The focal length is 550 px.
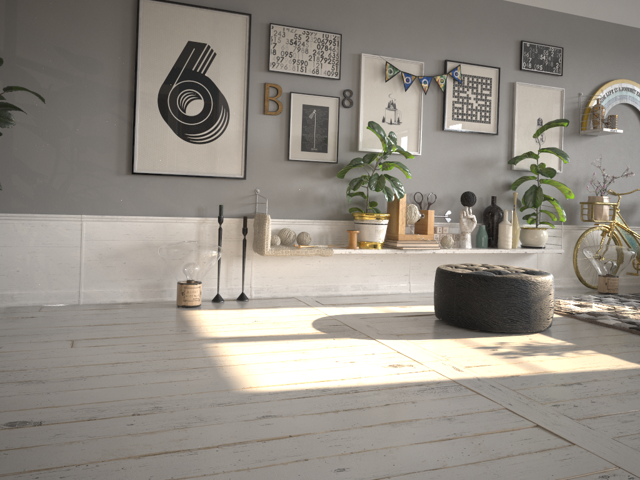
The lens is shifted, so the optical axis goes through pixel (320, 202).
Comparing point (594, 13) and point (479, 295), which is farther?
point (594, 13)

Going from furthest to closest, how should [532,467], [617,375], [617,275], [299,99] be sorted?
[617,275] > [299,99] > [617,375] > [532,467]

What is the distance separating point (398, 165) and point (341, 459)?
2.81m

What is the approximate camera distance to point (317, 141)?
433 cm

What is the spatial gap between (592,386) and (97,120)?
331 centimetres

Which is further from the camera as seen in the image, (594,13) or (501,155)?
(594,13)

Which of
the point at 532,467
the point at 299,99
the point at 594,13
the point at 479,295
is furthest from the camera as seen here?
the point at 594,13

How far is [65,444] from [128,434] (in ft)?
0.58

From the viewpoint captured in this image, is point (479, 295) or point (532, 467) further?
point (479, 295)

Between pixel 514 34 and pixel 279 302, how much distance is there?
3244mm

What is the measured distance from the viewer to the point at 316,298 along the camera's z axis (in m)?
4.21

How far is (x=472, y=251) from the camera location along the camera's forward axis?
4.54 m

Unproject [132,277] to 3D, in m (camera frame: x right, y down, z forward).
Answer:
(-1.31, 0.53, 3.85)

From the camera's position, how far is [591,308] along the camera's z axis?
4102mm

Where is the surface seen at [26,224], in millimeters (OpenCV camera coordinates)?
(-1916, 147, 3610)

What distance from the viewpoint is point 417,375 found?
238 cm

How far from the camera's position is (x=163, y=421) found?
180cm

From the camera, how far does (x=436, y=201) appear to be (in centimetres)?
477

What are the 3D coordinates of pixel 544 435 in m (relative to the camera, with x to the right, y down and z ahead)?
(0.73, 0.75, 1.79)

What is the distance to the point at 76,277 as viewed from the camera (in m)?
3.73

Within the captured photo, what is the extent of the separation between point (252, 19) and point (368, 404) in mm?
3086

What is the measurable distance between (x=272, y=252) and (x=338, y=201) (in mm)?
801

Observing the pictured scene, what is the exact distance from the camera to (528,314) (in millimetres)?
3196
